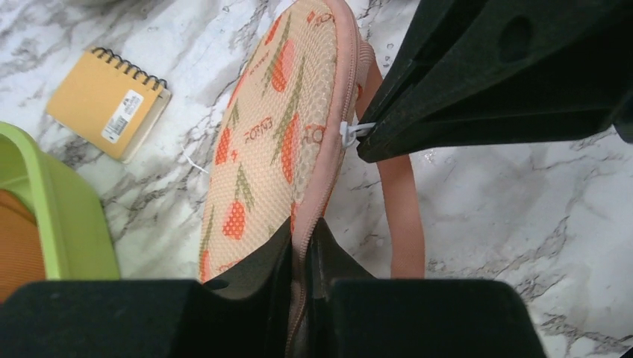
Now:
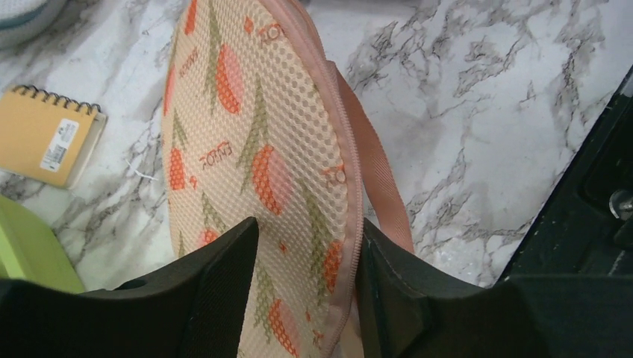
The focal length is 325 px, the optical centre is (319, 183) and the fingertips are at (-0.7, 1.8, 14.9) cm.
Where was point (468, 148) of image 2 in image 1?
[574, 218]
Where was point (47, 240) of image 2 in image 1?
[92, 210]
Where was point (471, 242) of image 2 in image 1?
[550, 336]
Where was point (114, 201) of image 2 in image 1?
[162, 186]
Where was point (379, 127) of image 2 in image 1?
[463, 167]
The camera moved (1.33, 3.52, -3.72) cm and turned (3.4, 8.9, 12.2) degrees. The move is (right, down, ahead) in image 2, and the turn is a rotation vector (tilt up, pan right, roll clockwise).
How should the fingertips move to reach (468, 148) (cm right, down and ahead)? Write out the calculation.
Match in image 1: (574, 218)
Lens distortion: small
Corrected for the turn = (574, 218) rotated by (-3.4, -8.9, -12.2) degrees = (505, 188)
Shift in y = 188 − 148 = 40 px
Pixels from centre = 188 − 183 = 5 px
Depth = (focal length × move down − pixels from centre × move ahead) ÷ shift = (325 × 3.52 − 5 × (-3.72)) ÷ 40 = (1144 − (-18.6)) ÷ 40 = 1162.6 ÷ 40 = 29.1 cm
Right of the camera = (x − centre x) × depth ÷ focal length = (468 − 319) × 29.1 ÷ 325 = 13.3 cm
Down from the camera = (y − centre y) × depth ÷ focal length = (148 − 183) × 29.1 ÷ 325 = -3.1 cm
Offset = (right, down, depth) − fingertips = (13.3, -3.1, 29.1) − (-0.7, 1.8, 14.9) = (14.0, -4.9, 14.2) cm
Would the fingertips close on that exact spot? no
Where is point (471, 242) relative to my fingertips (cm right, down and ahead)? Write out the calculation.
Match in image 1: (550, 336)
Lens distortion: small
Corrected for the turn = (550, 336) rotated by (-3.4, -8.9, -12.2) degrees = (512, 300)
Shift in y = 300 − 242 = 58 px
Pixels from centre = 300 − 183 = 117 px
Depth = (focal length × move down − pixels from centre × move ahead) ÷ shift = (325 × 3.52 − 117 × (-3.72)) ÷ 58 = (1144 − (-435.24)) ÷ 58 = 1579.24 ÷ 58 = 27.2 cm
Right of the camera = (x − centre x) × depth ÷ focal length = (471 − 319) × 27.2 ÷ 325 = 12.7 cm
Down from the camera = (y − centre y) × depth ÷ focal length = (242 − 183) × 27.2 ÷ 325 = 4.9 cm
Offset = (right, down, depth) − fingertips = (12.7, 4.9, 27.2) − (-0.7, 1.8, 14.9) = (13.4, 3.1, 12.3) cm
Would the fingertips close on that exact spot? no
